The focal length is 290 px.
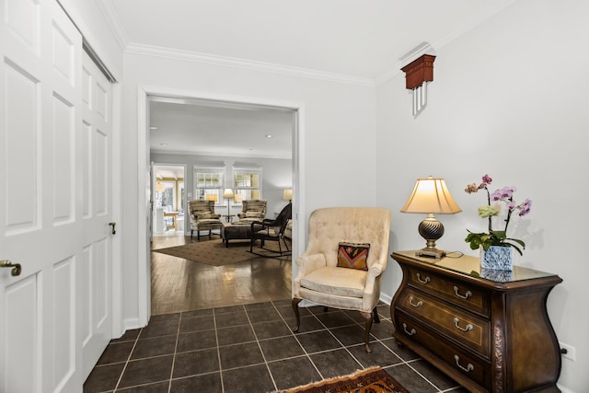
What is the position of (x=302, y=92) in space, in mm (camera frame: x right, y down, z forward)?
(84, -1122, 3176)

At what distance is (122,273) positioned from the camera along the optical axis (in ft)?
8.37

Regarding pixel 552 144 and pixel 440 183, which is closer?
pixel 552 144

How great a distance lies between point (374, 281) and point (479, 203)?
0.98 metres

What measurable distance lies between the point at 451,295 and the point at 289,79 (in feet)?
8.19

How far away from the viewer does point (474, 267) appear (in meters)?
1.85

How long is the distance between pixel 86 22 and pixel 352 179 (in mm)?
2638

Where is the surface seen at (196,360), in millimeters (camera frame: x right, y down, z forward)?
(-705, 1178, 2117)

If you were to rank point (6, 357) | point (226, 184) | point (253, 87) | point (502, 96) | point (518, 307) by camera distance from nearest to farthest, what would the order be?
point (6, 357) < point (518, 307) < point (502, 96) < point (253, 87) < point (226, 184)

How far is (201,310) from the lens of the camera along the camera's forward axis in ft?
9.96

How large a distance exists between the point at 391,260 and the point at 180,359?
86.9 inches

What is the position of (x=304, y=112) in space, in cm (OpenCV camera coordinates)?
(10, -90, 316)

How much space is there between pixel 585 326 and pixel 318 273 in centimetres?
170

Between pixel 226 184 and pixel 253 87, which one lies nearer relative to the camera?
pixel 253 87

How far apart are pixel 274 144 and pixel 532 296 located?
6816mm

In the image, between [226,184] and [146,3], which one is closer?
[146,3]

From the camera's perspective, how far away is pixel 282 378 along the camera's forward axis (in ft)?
6.23

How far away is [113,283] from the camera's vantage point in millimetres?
2420

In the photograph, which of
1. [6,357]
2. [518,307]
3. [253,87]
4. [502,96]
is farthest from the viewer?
[253,87]

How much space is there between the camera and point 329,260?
2.94 metres

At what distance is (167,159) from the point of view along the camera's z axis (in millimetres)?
8695

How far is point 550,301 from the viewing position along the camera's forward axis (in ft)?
5.75

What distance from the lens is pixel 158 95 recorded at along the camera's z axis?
2.74 meters
